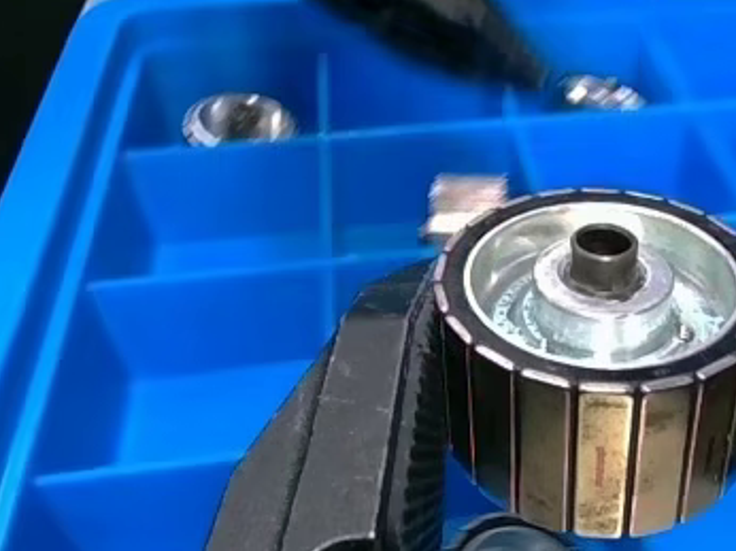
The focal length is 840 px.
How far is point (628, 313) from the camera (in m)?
0.08
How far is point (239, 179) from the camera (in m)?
0.23
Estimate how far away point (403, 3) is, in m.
0.15
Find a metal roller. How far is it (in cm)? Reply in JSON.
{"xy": [609, 318], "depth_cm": 7.9}
